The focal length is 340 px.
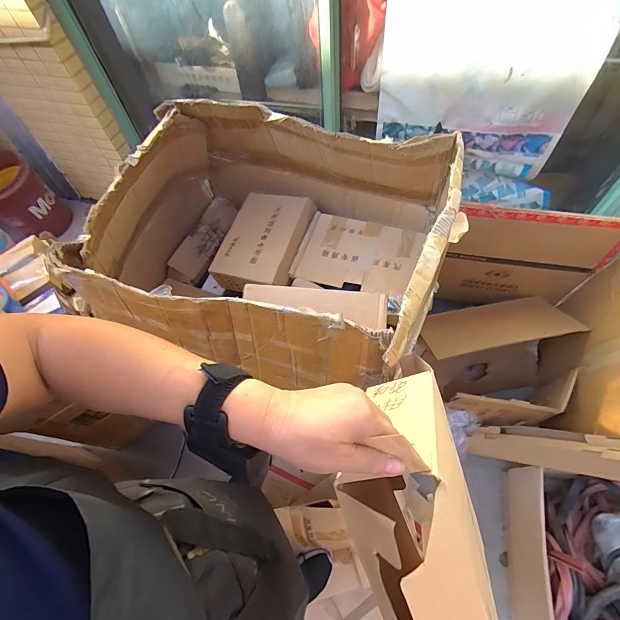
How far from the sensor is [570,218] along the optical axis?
0.837 m

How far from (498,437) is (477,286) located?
467 mm

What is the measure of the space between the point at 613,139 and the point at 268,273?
124.0 centimetres

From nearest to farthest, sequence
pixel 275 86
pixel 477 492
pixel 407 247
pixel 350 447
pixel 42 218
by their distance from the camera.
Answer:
pixel 350 447 < pixel 407 247 < pixel 477 492 < pixel 275 86 < pixel 42 218

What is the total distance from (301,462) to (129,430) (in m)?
1.150

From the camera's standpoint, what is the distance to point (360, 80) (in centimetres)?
109.6

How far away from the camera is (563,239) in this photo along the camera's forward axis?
883 mm

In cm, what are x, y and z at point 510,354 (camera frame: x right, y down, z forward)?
(68.3, 15.1, 117.7)

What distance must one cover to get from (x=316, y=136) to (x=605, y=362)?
0.904m

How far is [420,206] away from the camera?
2.923 feet

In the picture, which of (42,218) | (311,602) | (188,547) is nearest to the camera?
(188,547)

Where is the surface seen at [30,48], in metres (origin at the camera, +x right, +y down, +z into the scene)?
(-1.013, -0.947, 1.248)

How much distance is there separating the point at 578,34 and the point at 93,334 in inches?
49.74

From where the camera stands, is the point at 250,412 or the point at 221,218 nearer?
the point at 250,412

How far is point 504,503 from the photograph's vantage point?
106.7 cm

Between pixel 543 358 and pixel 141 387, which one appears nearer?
pixel 141 387

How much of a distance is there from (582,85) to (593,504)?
1153 millimetres

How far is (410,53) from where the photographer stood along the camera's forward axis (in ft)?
3.174

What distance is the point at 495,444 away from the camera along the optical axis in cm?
98.5

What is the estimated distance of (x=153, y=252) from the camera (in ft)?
3.317

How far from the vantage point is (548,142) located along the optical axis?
107.6cm

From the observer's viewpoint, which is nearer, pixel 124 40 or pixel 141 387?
pixel 141 387

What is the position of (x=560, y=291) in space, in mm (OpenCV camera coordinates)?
(776, -57, 1069)
